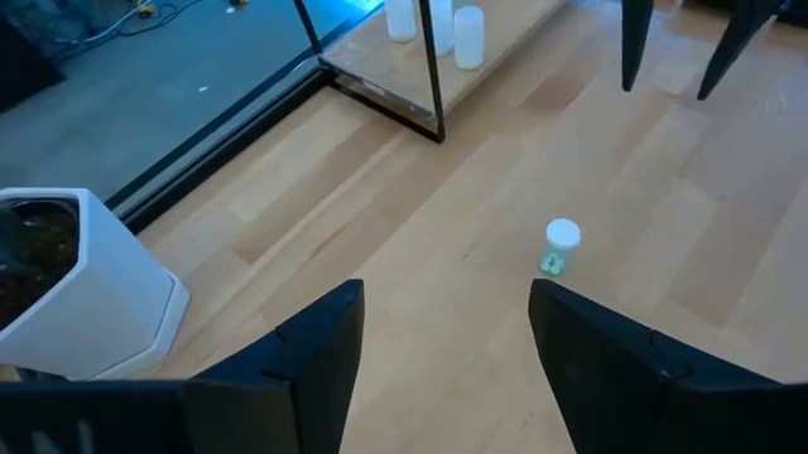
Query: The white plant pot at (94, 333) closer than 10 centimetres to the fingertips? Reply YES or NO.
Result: NO
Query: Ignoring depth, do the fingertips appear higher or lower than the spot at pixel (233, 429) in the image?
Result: higher
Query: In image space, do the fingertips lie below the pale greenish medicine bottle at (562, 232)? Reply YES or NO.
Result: YES
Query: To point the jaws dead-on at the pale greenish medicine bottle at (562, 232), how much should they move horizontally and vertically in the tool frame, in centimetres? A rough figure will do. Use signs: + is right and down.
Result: 11, 6
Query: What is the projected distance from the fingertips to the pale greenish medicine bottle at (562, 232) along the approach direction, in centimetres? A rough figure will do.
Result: 22
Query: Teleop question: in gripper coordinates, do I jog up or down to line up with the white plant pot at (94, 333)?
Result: down
